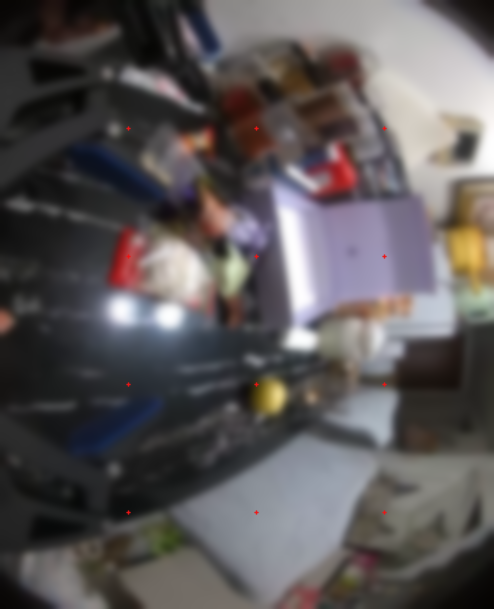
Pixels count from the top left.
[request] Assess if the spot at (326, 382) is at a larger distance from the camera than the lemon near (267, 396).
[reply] yes
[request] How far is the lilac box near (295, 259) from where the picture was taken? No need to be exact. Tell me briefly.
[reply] The depth is 18 in.
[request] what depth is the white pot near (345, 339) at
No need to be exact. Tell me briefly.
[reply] Depth: 18 in.
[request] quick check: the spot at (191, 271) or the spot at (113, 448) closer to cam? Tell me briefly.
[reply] The nearer one is the spot at (113, 448).
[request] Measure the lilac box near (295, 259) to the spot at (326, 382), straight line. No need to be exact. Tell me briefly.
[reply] Around 11 in, point to point.
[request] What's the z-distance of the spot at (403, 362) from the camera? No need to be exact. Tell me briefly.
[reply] It's about 117 in away.
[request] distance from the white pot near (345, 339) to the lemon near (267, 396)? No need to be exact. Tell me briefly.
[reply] 9 in
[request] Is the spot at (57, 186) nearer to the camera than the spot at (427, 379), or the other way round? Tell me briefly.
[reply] That's the spot at (57, 186).
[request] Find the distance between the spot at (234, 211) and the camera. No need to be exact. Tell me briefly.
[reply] Maybe 10 in.
